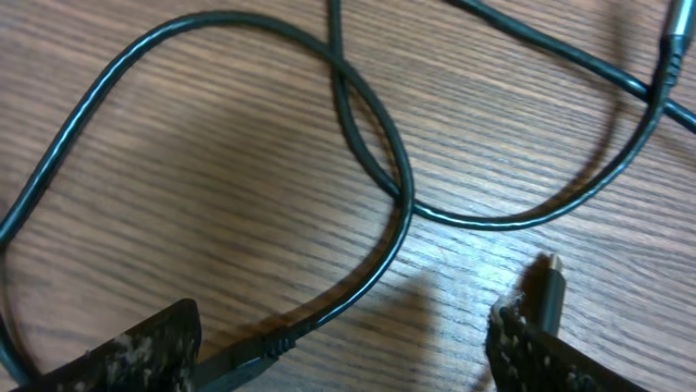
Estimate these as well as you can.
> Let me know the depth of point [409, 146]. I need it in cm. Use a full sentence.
The camera depth at point [409, 146] is 13 centimeters.
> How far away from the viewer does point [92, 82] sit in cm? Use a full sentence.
From the viewpoint of this photo, point [92, 82] is 13 centimeters away.
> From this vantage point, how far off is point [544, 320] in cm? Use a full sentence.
The z-distance from the camera to point [544, 320] is 12 centimeters.
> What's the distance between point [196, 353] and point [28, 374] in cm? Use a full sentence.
The vector from point [196, 353] to point [28, 374] has a length of 7 centimeters.
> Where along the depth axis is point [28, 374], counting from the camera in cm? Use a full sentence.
The distance from the camera to point [28, 374] is 12 centimeters.
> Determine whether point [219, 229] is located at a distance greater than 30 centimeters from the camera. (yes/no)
no
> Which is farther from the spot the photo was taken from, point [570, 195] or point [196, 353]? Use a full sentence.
Comparing how far point [570, 195] and point [196, 353] are from the camera, the farther is point [570, 195].
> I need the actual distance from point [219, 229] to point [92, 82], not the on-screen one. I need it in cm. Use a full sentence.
distance from point [219, 229] to point [92, 82] is roughly 8 centimeters
